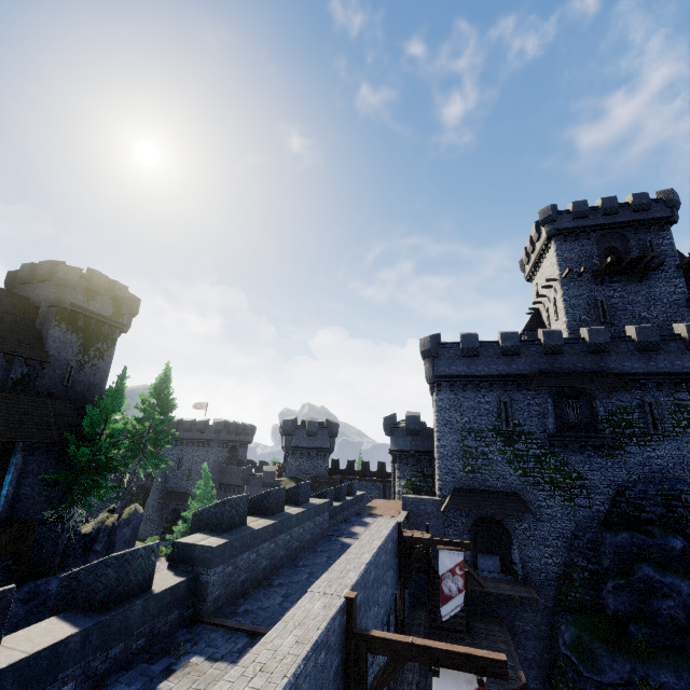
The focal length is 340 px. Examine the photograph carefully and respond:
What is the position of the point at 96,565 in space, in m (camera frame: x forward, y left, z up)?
(6.98, 5.03, -4.46)

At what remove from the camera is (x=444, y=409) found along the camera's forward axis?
91.0 feet

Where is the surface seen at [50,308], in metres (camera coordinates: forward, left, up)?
(29.14, 24.91, 3.05)

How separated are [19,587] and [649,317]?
50198mm

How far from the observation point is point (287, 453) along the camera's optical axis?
4222 cm

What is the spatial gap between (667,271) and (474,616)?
33.4 metres

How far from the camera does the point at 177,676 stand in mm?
6621

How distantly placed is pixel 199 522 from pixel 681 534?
28076mm

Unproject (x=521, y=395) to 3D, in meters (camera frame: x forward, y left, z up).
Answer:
(26.56, -13.57, -3.86)

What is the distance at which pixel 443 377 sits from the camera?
2819cm

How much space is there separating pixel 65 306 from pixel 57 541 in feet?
59.2

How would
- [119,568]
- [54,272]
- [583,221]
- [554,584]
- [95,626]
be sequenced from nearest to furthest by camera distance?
1. [95,626]
2. [119,568]
3. [554,584]
4. [54,272]
5. [583,221]

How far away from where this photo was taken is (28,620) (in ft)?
65.1

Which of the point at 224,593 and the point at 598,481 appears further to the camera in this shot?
the point at 598,481

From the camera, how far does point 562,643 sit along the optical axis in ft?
63.2

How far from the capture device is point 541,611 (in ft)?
73.6

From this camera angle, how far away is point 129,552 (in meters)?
7.38

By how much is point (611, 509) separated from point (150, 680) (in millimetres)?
27528

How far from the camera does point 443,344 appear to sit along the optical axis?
2897cm

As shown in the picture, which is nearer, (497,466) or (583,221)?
(497,466)

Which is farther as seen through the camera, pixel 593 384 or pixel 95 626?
pixel 593 384

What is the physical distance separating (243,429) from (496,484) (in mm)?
45252

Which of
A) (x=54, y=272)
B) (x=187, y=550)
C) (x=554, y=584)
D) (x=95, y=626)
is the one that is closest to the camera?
(x=95, y=626)
